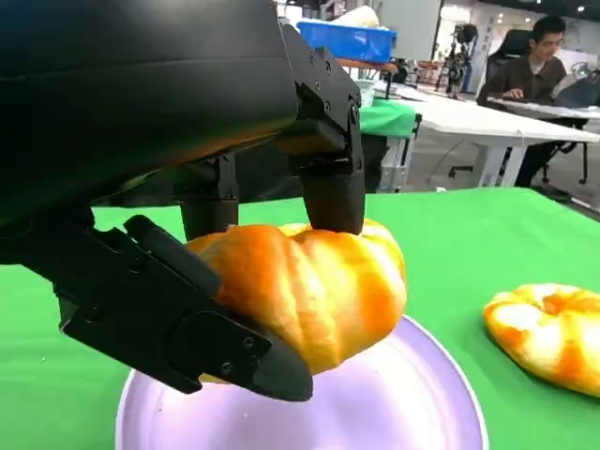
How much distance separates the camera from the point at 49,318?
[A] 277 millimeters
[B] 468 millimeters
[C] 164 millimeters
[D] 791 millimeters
[A]
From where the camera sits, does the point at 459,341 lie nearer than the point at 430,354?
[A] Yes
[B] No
[B]
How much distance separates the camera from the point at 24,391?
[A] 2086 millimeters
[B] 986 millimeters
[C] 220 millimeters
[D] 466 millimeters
[C]
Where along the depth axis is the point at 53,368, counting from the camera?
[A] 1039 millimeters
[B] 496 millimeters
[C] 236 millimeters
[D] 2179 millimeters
[C]
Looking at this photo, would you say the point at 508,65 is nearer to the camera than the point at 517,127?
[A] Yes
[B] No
[B]
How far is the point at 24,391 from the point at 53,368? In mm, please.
19 millimeters
